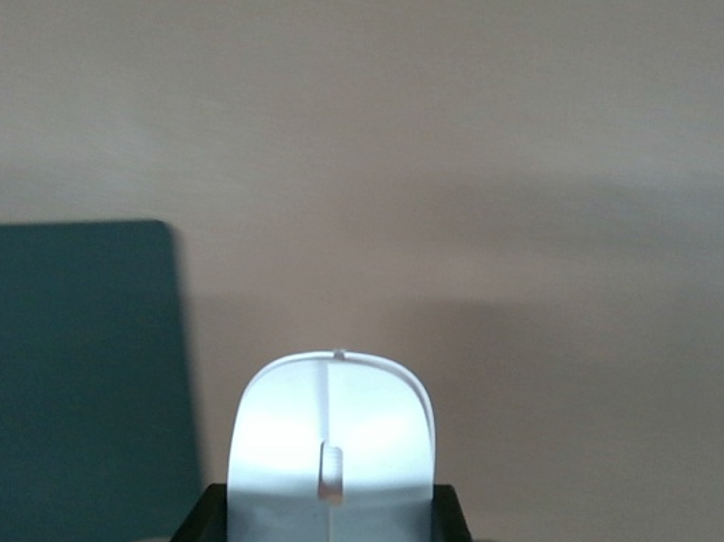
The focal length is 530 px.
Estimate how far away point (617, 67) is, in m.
0.233
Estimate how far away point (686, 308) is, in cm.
26.0
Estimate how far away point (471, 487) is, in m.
0.285
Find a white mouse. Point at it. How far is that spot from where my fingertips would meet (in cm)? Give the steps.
Where the fingertips would meet: at (329, 528), depth ≈ 16.4 cm
White mouse: at (333, 445), depth ≈ 14.1 cm
Forward = object depth - fingertip depth = 14.1 - 16.4 = -2.3 cm
Right of the fingertips ≈ 0.2 cm
Down from the fingertips ≈ -3.1 cm
Total distance = √(forward² + right² + down²) = √((-2.3)² + 0.2² + (-3.1)²) = 3.9 cm
